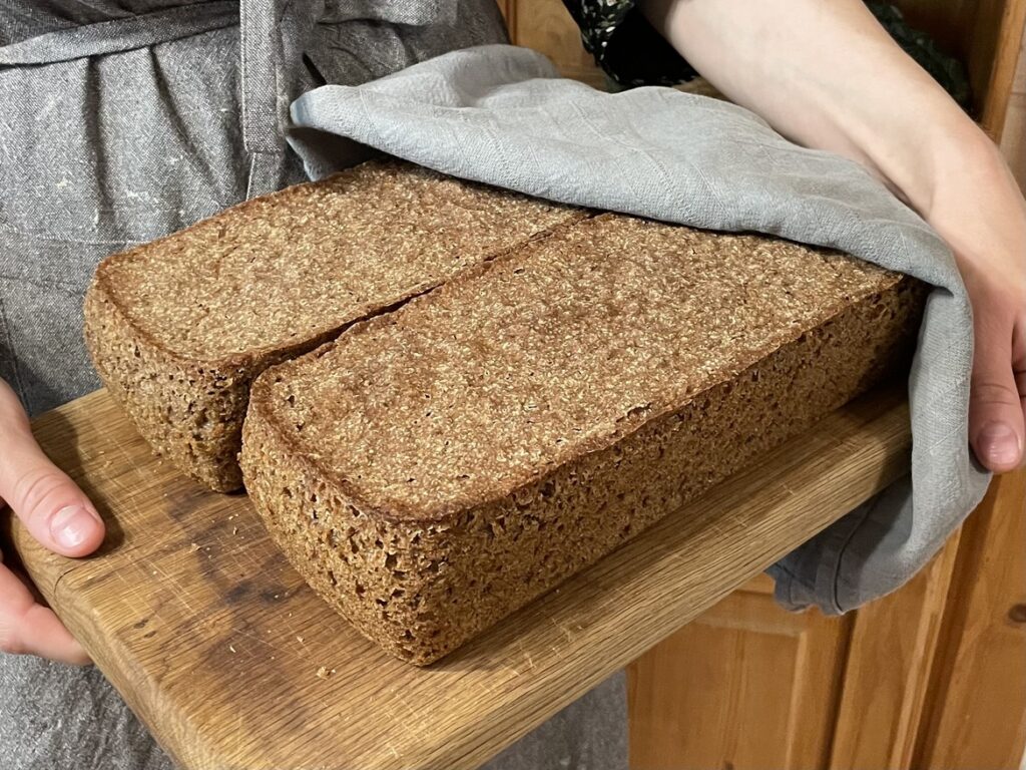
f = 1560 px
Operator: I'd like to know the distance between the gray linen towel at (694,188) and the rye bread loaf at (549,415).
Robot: 15.1 cm
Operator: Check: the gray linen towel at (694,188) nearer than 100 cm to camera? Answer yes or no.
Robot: Yes
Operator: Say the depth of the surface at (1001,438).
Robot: 72.7 cm
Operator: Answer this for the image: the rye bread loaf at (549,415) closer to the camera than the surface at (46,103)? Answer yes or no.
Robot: Yes
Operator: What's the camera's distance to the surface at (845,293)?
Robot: 70.1 cm
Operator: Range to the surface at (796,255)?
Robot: 71.7 cm
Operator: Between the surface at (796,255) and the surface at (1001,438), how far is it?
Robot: 12.9 cm
